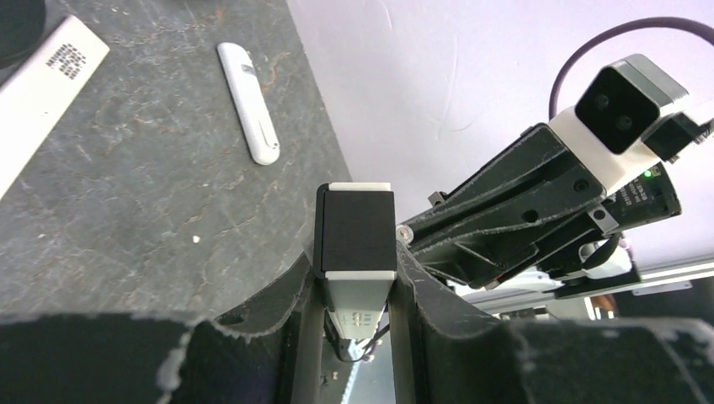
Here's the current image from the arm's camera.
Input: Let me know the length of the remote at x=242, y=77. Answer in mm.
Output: 144 mm, roughly.
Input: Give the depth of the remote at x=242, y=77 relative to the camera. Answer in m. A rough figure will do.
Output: It's 0.41 m away.
